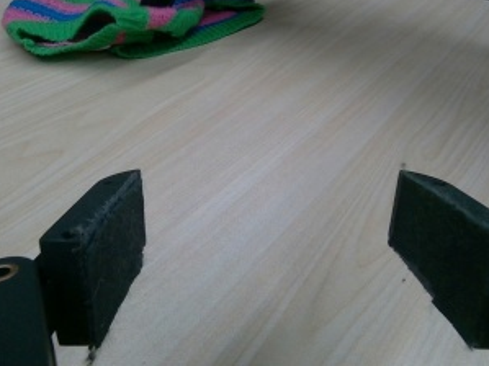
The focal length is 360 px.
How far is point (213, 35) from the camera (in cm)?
30.8
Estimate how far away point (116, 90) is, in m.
0.25
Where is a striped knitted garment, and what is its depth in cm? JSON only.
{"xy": [128, 26], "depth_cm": 26.0}
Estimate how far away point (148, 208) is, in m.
0.19
